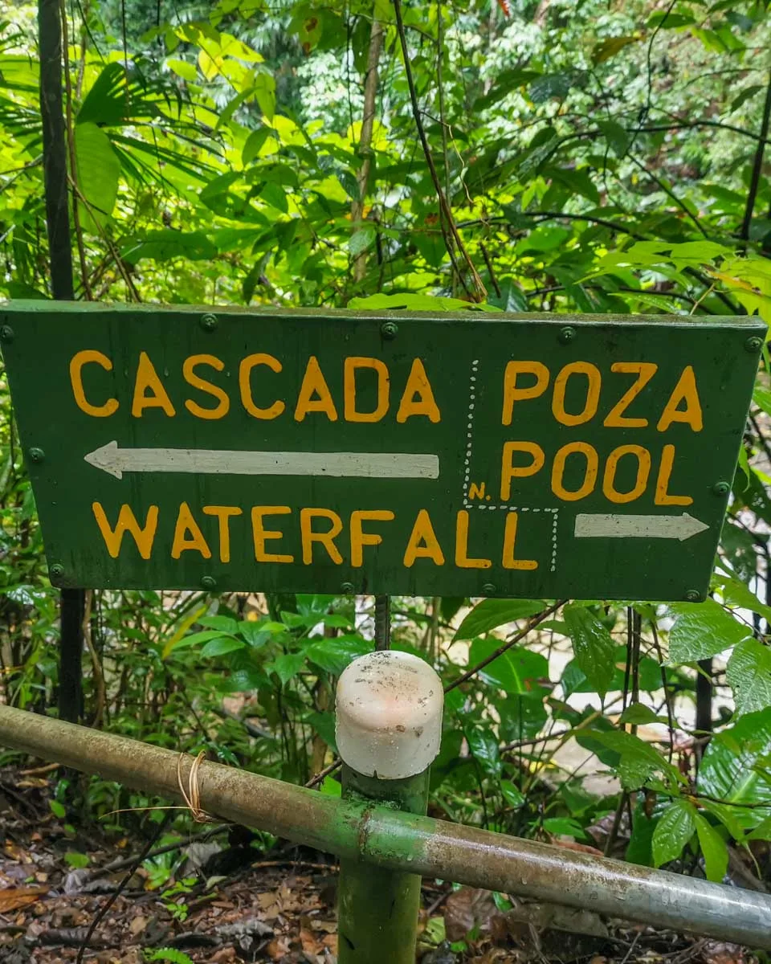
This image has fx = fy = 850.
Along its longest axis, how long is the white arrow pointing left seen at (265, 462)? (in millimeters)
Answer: It's 265 mm long.
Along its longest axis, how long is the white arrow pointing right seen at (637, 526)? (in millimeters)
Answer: It's 101 mm long.
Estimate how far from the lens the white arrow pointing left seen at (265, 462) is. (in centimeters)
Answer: Roughly 63.7 cm.
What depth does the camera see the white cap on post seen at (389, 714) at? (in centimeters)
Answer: About 62.1 cm from the camera.
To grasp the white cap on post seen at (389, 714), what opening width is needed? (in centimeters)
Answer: Roughly 7.7 cm.
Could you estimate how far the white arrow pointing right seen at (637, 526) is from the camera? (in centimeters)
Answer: Depth: 64.7 cm.
